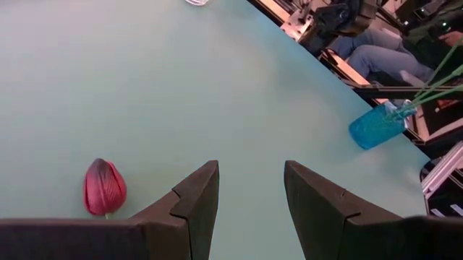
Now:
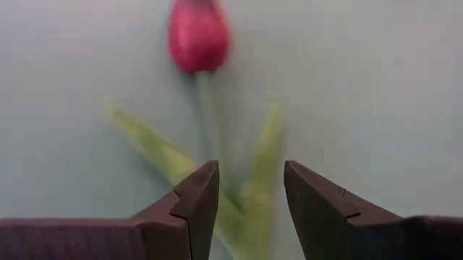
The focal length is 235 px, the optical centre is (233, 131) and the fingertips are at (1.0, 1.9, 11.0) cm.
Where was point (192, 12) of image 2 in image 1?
[97, 183]
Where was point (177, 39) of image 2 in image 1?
[88, 199]
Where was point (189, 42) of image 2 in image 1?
[96, 201]
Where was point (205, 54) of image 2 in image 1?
[106, 206]
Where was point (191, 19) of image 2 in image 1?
[96, 187]
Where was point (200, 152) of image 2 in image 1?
out of view
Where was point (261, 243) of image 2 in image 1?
out of view
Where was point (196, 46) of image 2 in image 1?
[100, 203]
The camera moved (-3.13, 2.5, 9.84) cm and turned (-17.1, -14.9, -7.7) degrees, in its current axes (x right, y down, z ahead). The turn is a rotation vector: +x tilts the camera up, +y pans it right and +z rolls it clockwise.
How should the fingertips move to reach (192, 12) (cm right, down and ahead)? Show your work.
Same point in image 1: (97, 183)
Lens distortion: small
Corrected for the turn = (97, 183) rotated by (17.1, 14.9, 7.7) degrees = (170, 97)
Shift in y = 97 − 12 = 85 px
Pixels from centre = 97 − 131 = -34 px
Depth = (focal length × move down − pixels from centre × move ahead) / shift = (235 × 2.5 − (-34) × 9.84) / 85 = (587.5 − (-334.56)) / 85 = 922.06 / 85 = 10.8 cm
Right of the camera = (x − centre x) × depth / focal length = (192 − 233) × 10.8 / 235 = -1.9 cm
Down from the camera = (y − centre y) × depth / focal length = (12 − 131) × 10.8 / 235 = -5.5 cm
From the fingertips = (right, down, depth) − fingertips = (-1.9, -5.5, 10.8) − (1.0, 1.9, 11.0) = (-2.9, -7.4, -0.2) cm
Between the fingers? no
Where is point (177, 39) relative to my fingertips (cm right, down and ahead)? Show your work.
Same point in image 1: (88, 199)
Lens distortion: small
Corrected for the turn = (88, 199) rotated by (17.1, 14.9, 7.7) degrees = (163, 110)
Shift in y = 110 − 39 = 71 px
Pixels from centre = 110 − 131 = -21 px
Depth = (focal length × move down − pixels from centre × move ahead) / shift = (235 × 2.5 − (-21) × 9.84) / 71 = (587.5 − (-206.64)) / 71 = 794.14 / 71 = 11.2 cm
Right of the camera = (x − centre x) × depth / focal length = (177 − 233) × 11.2 / 235 = -2.7 cm
Down from the camera = (y − centre y) × depth / focal length = (39 − 131) × 11.2 / 235 = -4.4 cm
From the fingertips = (right, down, depth) − fingertips = (-2.7, -4.4, 11.2) − (1.0, 1.9, 11.0) = (-3.7, -6.3, 0.2) cm
Between the fingers? no
